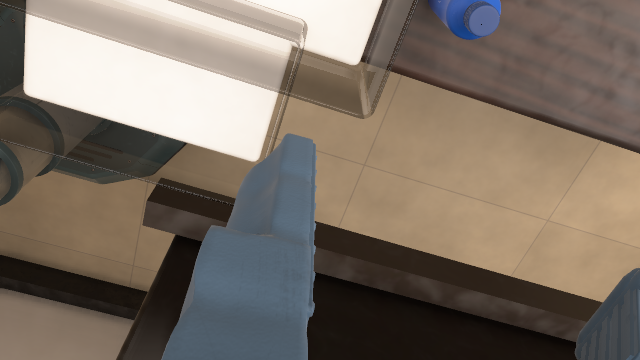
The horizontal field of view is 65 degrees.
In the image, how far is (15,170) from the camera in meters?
0.837

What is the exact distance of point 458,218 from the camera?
1544 millimetres

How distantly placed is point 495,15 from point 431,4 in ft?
0.360

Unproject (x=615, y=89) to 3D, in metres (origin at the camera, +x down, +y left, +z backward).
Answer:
(-0.097, -0.315, -0.533)

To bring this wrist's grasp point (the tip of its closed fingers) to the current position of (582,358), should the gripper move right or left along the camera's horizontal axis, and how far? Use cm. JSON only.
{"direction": "right", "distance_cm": 7.8}

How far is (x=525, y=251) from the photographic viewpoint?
62.95 inches

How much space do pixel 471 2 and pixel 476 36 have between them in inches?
1.17

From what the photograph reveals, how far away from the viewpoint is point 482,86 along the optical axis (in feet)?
1.754

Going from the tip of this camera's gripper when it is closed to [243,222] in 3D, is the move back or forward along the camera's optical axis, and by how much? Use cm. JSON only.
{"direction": "back", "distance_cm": 3.8}

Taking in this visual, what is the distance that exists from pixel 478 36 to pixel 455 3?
0.120 feet

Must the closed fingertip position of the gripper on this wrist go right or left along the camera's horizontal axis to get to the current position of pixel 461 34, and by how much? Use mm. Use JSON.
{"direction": "right", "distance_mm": 121}

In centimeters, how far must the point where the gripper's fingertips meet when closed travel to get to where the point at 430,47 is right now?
40.8

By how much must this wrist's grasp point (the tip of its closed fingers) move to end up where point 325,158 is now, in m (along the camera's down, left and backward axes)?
(-0.065, -0.021, -1.304)

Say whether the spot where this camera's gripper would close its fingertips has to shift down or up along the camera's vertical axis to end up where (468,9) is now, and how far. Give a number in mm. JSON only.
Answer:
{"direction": "up", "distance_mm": 133}

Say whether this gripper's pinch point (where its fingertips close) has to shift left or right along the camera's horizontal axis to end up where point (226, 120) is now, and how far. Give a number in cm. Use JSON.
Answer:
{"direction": "left", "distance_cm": 9.6}

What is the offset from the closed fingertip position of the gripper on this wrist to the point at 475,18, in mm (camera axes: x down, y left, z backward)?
(-124, -122, -225)

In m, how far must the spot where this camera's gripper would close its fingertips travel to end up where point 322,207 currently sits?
1.389

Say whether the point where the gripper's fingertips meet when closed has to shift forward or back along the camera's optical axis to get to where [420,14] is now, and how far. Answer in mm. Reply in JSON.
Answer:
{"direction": "forward", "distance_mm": 349}

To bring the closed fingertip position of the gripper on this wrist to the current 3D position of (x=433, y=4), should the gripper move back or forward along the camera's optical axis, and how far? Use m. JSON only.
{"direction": "forward", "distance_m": 0.309}

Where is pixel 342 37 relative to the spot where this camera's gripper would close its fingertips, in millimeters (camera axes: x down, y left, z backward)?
(-142, -27, -341)
